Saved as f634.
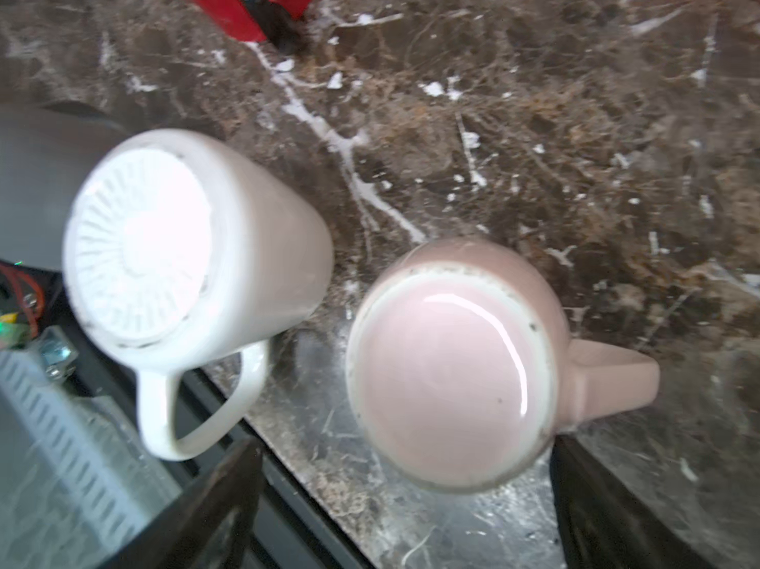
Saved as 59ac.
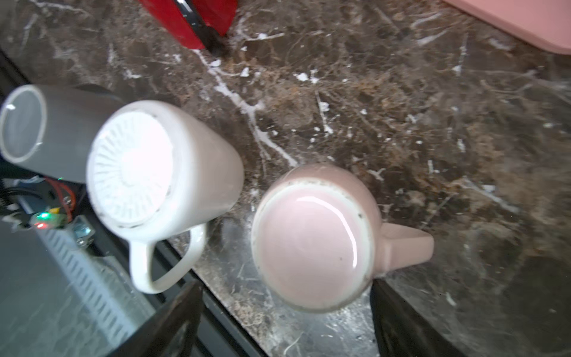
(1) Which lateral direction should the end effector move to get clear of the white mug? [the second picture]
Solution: right
